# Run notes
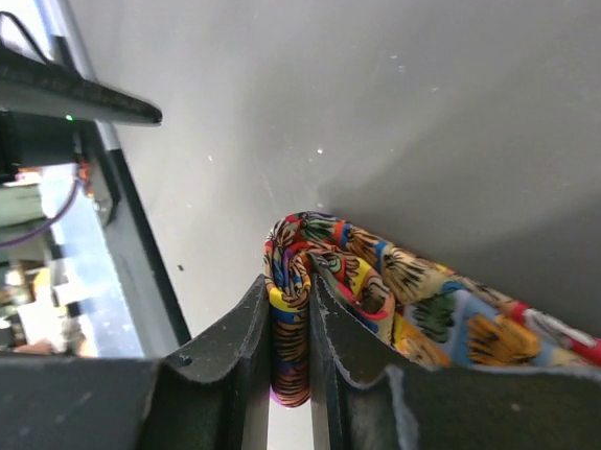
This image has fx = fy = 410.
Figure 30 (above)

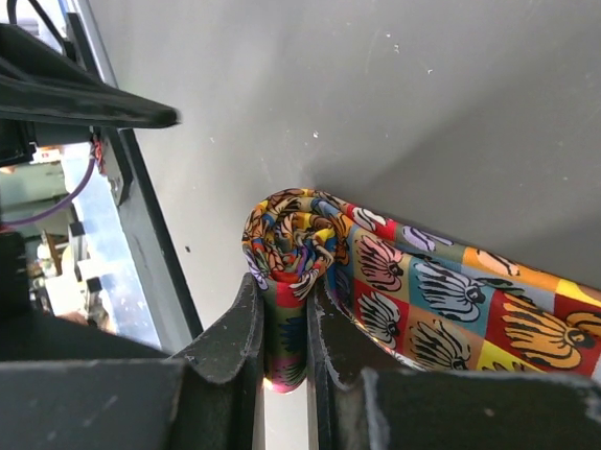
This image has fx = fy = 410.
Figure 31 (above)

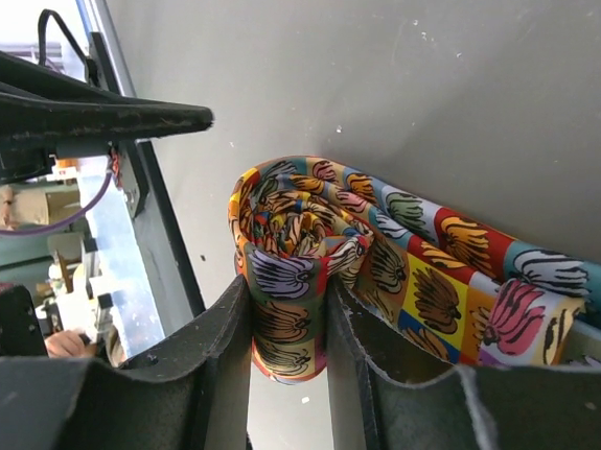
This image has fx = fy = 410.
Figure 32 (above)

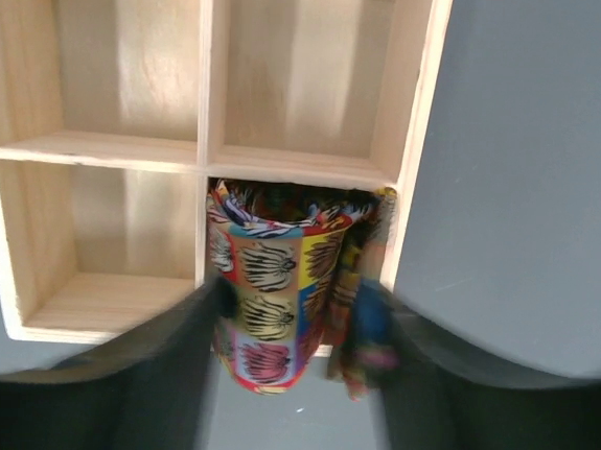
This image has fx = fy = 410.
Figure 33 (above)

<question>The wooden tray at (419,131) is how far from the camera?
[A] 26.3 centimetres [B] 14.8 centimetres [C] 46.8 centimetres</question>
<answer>B</answer>
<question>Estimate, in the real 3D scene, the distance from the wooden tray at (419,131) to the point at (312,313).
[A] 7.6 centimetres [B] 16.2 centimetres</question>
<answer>A</answer>
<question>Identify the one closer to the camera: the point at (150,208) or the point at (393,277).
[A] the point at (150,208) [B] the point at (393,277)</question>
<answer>B</answer>
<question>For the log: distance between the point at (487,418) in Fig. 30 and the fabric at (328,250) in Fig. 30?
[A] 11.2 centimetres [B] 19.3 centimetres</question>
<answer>A</answer>
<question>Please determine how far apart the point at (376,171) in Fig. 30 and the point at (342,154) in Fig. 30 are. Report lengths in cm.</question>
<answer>1.6 centimetres</answer>
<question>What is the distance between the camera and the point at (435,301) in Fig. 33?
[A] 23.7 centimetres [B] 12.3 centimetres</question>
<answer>A</answer>
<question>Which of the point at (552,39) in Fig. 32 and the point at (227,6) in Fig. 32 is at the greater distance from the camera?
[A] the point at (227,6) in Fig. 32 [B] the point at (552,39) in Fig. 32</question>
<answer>A</answer>
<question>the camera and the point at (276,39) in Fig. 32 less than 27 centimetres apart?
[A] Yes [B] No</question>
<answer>A</answer>
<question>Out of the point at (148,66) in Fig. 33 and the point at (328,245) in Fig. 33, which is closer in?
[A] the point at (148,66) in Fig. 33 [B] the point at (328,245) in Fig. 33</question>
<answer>B</answer>
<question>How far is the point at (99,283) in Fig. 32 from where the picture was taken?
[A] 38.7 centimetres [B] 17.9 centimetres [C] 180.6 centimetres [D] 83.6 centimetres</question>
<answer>D</answer>
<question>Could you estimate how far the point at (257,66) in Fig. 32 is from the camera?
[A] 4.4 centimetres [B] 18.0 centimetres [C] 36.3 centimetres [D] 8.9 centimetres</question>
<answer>B</answer>
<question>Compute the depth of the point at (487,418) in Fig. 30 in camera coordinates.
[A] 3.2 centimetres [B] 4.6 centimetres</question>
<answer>A</answer>
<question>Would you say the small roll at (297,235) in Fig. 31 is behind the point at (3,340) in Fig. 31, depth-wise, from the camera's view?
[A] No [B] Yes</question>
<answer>A</answer>
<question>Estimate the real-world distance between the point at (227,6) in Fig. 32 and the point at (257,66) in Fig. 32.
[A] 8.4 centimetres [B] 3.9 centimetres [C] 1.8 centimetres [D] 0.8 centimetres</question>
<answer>B</answer>
